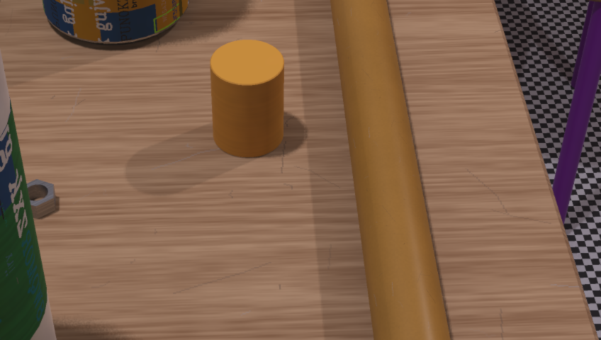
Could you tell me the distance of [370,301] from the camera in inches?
15.59

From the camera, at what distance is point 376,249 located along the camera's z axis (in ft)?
1.323

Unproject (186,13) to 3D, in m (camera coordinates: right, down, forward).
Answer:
(-0.052, -0.071, 0.539)

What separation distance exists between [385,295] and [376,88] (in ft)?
0.339

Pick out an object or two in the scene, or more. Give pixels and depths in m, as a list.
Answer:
- cylinder [247,98]: 0.447 m

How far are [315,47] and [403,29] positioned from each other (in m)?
0.043

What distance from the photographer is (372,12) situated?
0.499 m

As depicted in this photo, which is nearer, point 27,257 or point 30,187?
point 27,257

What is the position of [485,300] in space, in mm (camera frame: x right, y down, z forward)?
(65, 46, 416)

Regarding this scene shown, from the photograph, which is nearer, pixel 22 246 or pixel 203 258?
pixel 22 246

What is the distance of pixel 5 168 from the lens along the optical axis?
1.012 feet

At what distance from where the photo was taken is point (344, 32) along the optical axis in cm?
49.5

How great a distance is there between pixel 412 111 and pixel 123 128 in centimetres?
11.9

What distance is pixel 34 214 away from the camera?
1.445 feet

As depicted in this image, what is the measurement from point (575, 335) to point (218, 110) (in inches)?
6.22

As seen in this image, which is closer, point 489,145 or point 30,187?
point 30,187

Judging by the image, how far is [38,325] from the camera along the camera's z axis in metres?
0.352

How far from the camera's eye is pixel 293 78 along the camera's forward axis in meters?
0.506
